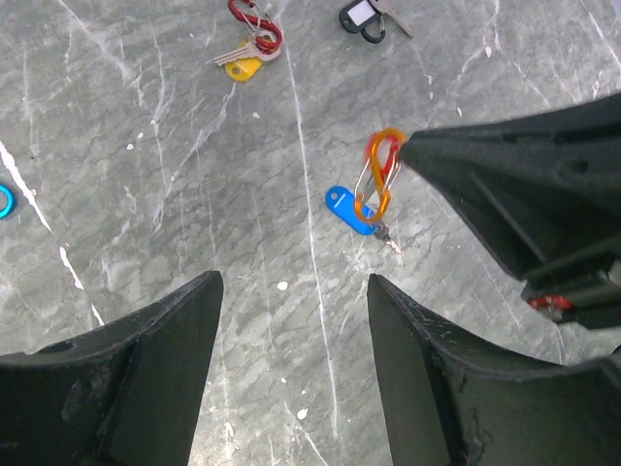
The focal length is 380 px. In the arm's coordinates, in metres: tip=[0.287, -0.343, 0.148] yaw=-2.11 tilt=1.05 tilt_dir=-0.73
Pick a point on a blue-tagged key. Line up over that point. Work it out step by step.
Blue-tagged key: pixel (346, 209)
Spot straight below the gripper: (256, 286)
Gap right in the image ≈ 0.069 m
Gap up in the image ≈ 0.061 m
Image right, in the arm's axes = (cos(yaw), sin(yaw)) = (cos(-2.11), sin(-2.11)) = (-0.513, -0.858)
Image up, in the arm's axes = (-sin(yaw), cos(yaw)) = (0.858, -0.513)
Move = gap right * image right + gap up * image up = 0.069 * (-0.513, -0.858) + 0.061 * (0.858, -0.513) = (0.017, -0.090) m
New position = tip + move = (0.287, -0.343) + (0.017, -0.090) = (0.304, -0.433) m
Distance to move = sqrt(0.017^2 + (-0.090)^2) = 0.092 m
Lined up before the move (within 0.02 m)? 0.092 >= 0.02, so no
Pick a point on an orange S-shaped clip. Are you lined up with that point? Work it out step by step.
Orange S-shaped clip: pixel (378, 175)
Spot straight below the gripper: (256, 286)
Gap right in the image ≈ 0.046 m
Gap up in the image ≈ 0.058 m
Image right, in the arm's axes = (cos(yaw), sin(yaw)) = (cos(-2.11), sin(-2.11)) = (-0.513, -0.858)
Image up, in the arm's axes = (-sin(yaw), cos(yaw)) = (0.858, -0.513)
Move = gap right * image right + gap up * image up = 0.046 * (-0.513, -0.858) + 0.058 * (0.858, -0.513) = (0.026, -0.069) m
New position = tip + move = (0.287, -0.343) + (0.026, -0.069) = (0.313, -0.412) m
Distance to move = sqrt(0.026^2 + (-0.069)^2) = 0.074 m
Lined up (within 0.02 m)? 0.074 >= 0.02, so no
